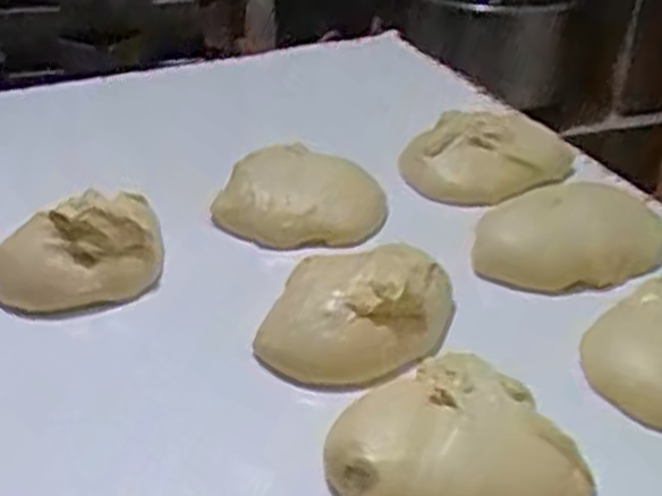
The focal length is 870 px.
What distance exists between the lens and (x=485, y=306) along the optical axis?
3.401 feet

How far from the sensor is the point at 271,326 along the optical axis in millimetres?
907

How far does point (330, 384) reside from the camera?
0.833 meters

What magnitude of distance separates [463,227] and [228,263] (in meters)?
0.286

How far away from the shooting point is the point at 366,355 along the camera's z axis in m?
0.834

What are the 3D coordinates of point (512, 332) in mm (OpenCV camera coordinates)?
(217, 100, 1032)

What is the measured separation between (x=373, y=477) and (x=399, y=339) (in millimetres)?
171

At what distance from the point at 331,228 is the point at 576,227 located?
283 millimetres

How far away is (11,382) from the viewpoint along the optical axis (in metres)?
0.943

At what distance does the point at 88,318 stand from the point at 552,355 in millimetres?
535

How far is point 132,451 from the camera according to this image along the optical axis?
2.924ft

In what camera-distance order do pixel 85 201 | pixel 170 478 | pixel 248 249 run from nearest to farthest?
pixel 170 478 < pixel 85 201 < pixel 248 249

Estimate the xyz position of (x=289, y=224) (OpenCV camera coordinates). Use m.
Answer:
(-0.050, -0.028, 1.055)

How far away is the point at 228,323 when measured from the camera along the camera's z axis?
960mm

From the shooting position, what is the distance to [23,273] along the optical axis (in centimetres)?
95.8

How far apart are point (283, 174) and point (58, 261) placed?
311mm

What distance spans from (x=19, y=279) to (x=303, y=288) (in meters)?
0.317

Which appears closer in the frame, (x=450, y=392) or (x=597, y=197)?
(x=450, y=392)

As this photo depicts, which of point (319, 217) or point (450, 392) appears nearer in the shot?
point (450, 392)

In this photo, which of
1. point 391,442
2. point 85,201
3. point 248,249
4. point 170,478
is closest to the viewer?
point 391,442

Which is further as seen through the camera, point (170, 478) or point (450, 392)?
point (170, 478)

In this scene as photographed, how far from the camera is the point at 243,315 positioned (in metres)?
0.967

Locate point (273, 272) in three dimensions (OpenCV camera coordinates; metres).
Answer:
(-0.067, 0.029, 1.020)
